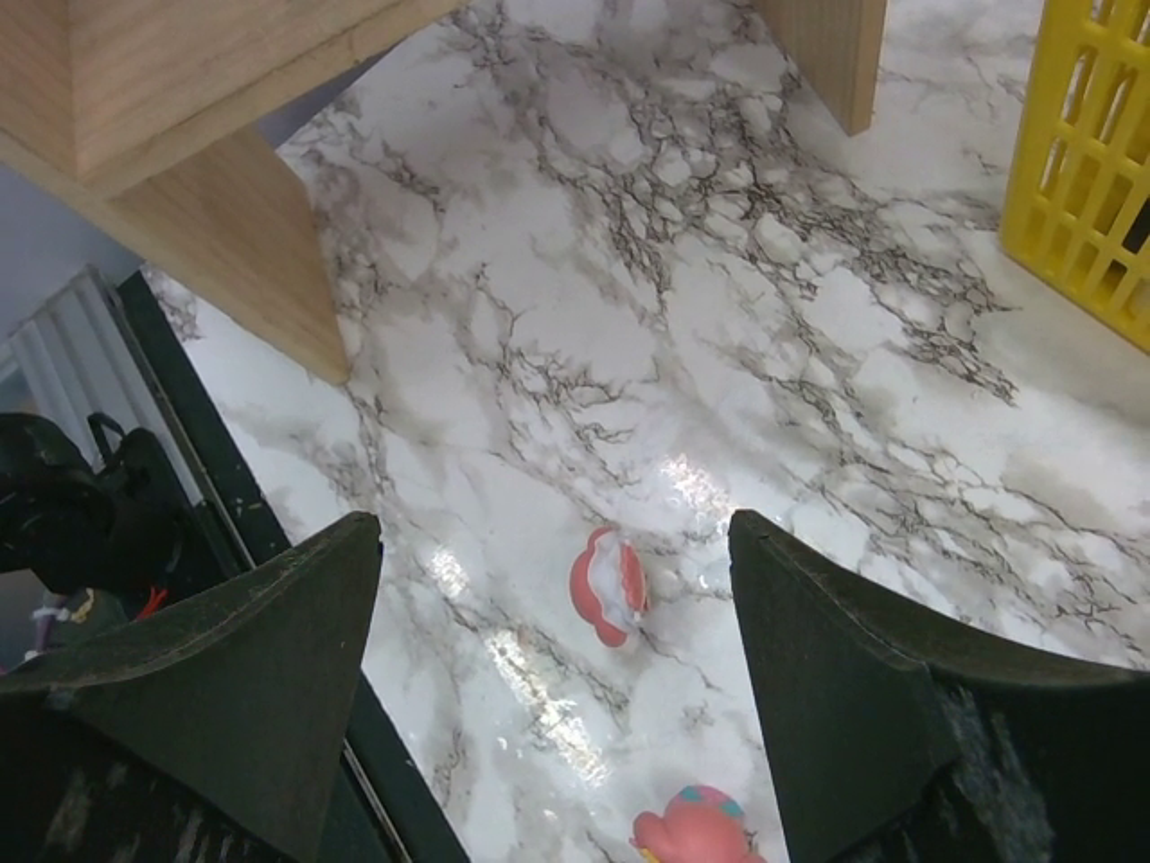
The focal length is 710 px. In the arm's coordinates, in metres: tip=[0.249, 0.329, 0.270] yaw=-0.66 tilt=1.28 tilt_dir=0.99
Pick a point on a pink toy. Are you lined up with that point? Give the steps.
Pink toy: pixel (701, 826)
Going straight down, the gripper lands at: (693, 650)
Offset right in the image ≈ 0.004 m
Offset up in the image ≈ -0.078 m
Image right, in the arm's axes = (cos(yaw), sin(yaw)) = (cos(-0.66), sin(-0.66)) = (0.790, -0.613)
Image up, in the arm's axes = (-sin(yaw), cos(yaw)) = (0.613, 0.790)
Move = offset right * image right + offset up * image up = 0.004 * (0.790, -0.613) + (-0.078) * (0.613, 0.790) = (-0.045, -0.064) m
Target = tip + move = (0.249, 0.329) + (-0.045, -0.064) = (0.204, 0.265) m
Length of the move = sqrt((-0.045)^2 + (-0.064)^2) = 0.078 m
Lined up (within 0.02 m)? 0.078 >= 0.02, so no
